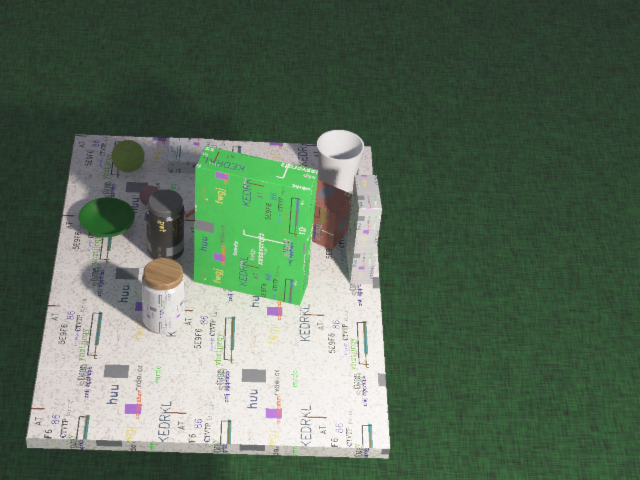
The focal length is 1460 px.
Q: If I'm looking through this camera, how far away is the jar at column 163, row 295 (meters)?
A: About 2.49 m.
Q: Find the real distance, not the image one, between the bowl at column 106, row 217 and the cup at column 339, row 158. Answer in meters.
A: About 0.47 m.
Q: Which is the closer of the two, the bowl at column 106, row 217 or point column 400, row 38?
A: The bowl at column 106, row 217.
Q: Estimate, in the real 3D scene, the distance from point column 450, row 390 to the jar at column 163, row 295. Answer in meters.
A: About 1.31 m.
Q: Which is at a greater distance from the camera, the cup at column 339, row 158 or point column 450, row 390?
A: Point column 450, row 390.
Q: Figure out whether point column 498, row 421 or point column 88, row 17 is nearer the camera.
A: Point column 498, row 421.
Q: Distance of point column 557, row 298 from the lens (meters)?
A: About 3.88 m.
